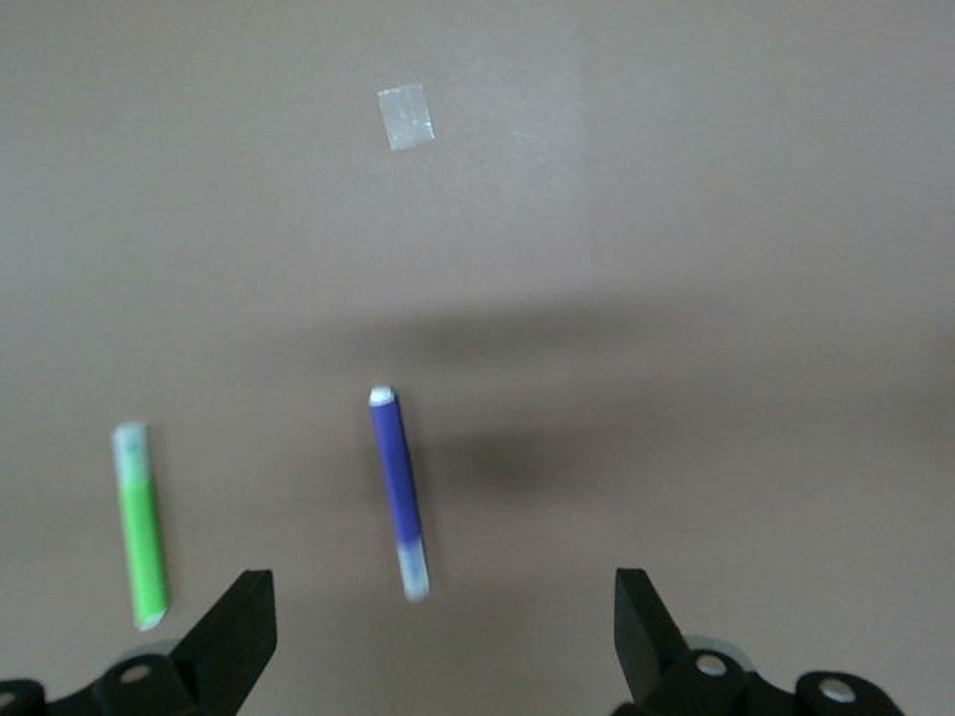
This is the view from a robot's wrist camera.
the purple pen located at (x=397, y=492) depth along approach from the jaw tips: 18 cm.
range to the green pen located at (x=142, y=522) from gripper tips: 28 cm.
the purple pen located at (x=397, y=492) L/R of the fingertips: Left.
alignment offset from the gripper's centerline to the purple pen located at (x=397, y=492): Left: 4 cm, then down: 3 cm.
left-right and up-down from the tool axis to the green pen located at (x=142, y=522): Left: 20 cm, then down: 5 cm.
